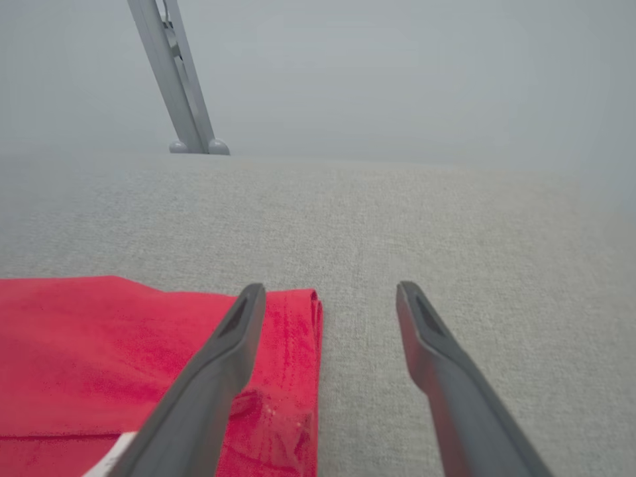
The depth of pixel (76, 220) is 10.5 in.
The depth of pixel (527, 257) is 8.9 in.
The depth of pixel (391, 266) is 8.6 in.
